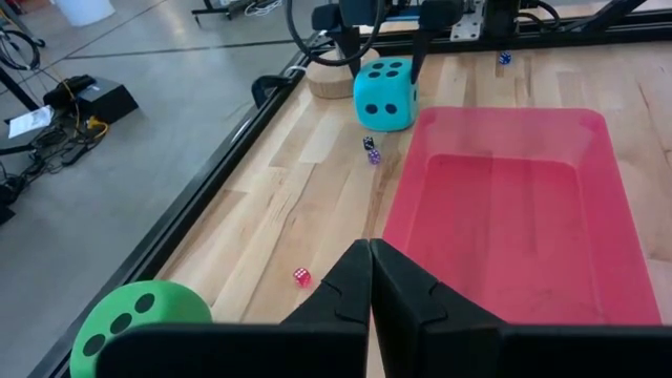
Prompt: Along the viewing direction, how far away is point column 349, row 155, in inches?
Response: 19.1 in.

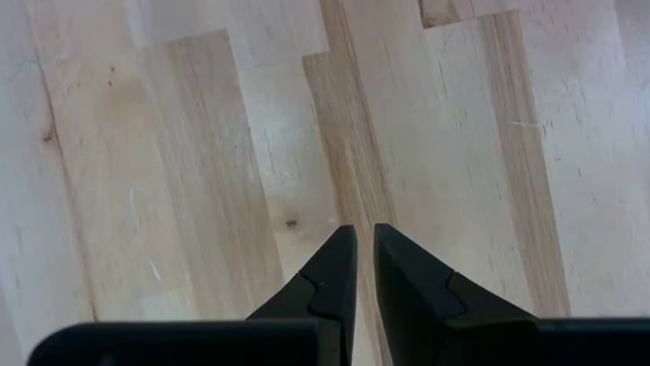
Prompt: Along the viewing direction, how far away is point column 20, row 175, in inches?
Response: 7.0 in.

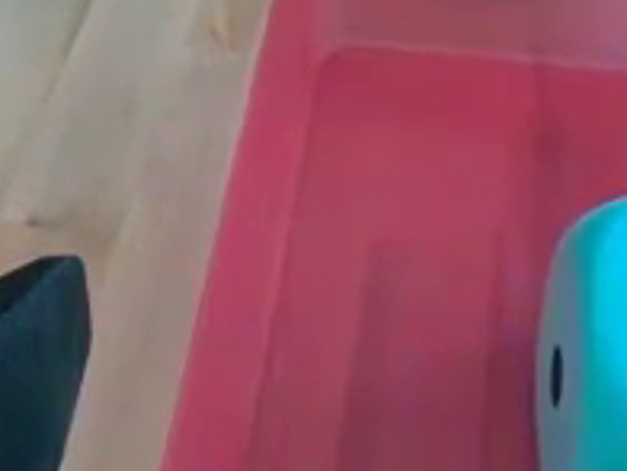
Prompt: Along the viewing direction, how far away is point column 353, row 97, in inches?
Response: 15.9 in.

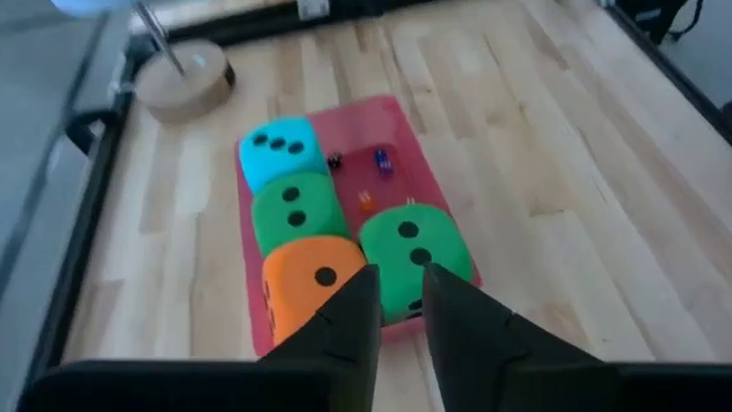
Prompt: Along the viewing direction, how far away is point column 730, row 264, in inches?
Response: 13.8 in.

